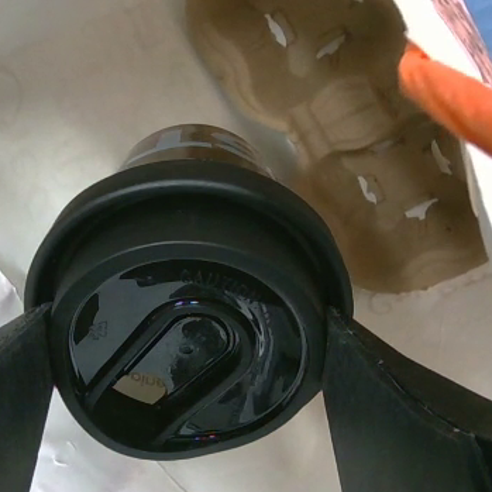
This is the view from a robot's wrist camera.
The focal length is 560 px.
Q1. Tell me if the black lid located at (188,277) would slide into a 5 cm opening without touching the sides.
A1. no

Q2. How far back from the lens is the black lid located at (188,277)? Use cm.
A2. Depth: 13.1 cm.

